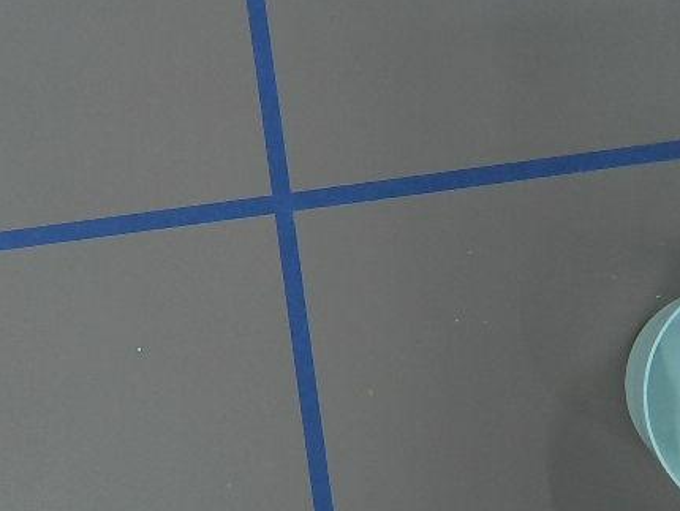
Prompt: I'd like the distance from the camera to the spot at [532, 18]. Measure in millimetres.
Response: About 409 millimetres.

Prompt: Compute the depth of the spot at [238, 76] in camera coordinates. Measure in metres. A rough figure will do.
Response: About 0.40 metres.

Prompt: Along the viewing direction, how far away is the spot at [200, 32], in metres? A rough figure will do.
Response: About 0.39 metres.

